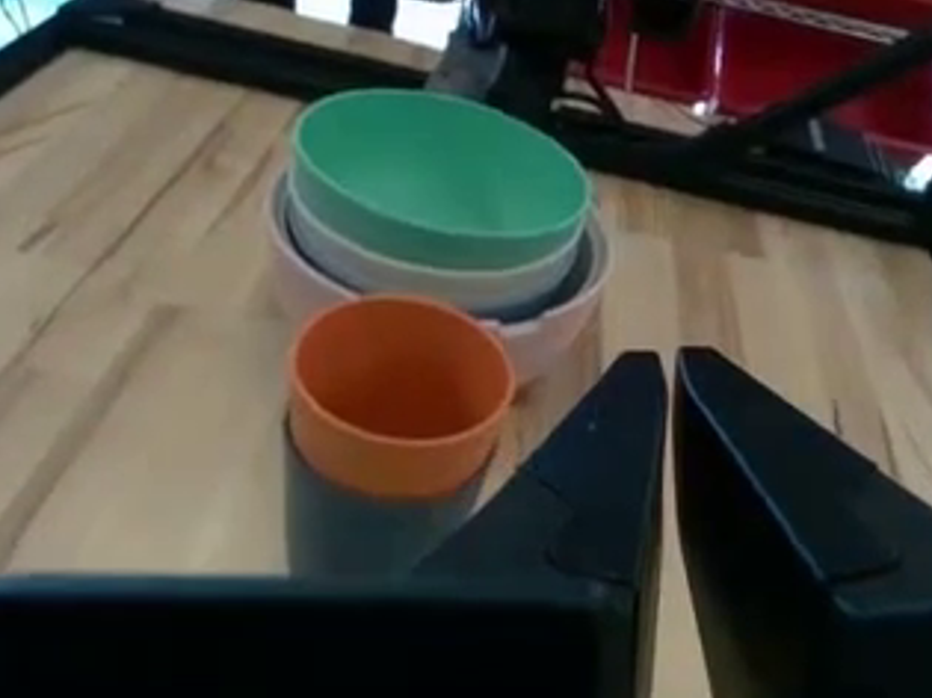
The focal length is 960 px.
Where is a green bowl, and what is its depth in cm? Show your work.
Pixel: (439, 184)
Opposite edges: (294, 170), (589, 190)
Apparent size = √((589 − 294)² + (190 − 170)²) = 296 px
Actual size ≈ 15.2 cm
Depth = focal length × actual size ÷ apparent size = 960 × 15.2 ÷ 296 = 49.3 cm
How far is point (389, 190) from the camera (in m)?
0.534
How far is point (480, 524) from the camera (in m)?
0.065
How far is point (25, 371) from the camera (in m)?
0.473
